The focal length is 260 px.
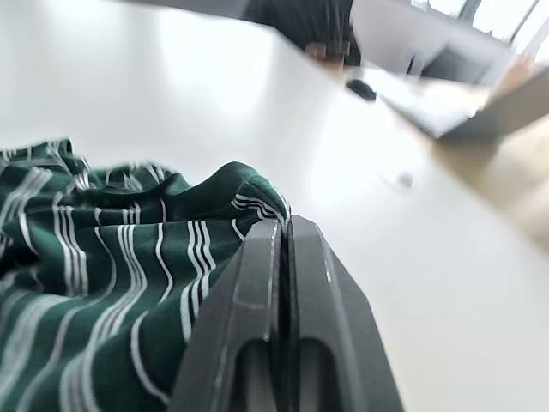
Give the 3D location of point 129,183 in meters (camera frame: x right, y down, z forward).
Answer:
(-0.120, -0.029, 0.212)

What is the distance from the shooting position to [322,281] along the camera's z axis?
0.206ft

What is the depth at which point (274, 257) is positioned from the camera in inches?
2.74

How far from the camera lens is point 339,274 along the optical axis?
67 mm

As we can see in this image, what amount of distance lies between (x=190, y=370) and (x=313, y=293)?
30mm

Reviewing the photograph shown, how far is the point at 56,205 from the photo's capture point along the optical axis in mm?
183

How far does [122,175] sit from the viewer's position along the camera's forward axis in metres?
0.222

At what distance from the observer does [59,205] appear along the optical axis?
0.611 ft

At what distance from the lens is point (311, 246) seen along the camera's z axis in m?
0.072

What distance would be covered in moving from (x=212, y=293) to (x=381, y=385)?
4.0 cm

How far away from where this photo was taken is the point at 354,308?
6.0cm

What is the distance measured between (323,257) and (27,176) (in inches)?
9.47

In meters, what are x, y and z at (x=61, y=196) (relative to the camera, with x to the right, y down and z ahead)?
(-0.158, -0.016, 0.190)

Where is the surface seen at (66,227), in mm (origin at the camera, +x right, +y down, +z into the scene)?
(-141, 6, 174)

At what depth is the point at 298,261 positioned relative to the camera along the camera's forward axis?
0.220 ft
